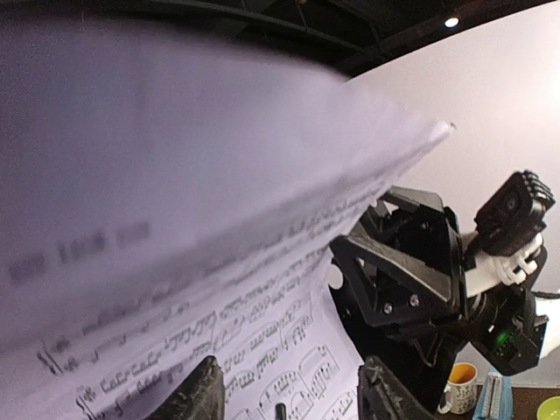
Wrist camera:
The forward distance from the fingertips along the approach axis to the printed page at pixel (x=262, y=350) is 5 cm.
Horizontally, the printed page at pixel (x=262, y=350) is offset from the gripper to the left.
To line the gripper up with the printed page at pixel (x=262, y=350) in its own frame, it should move 2 cm to the left and 5 cm down.
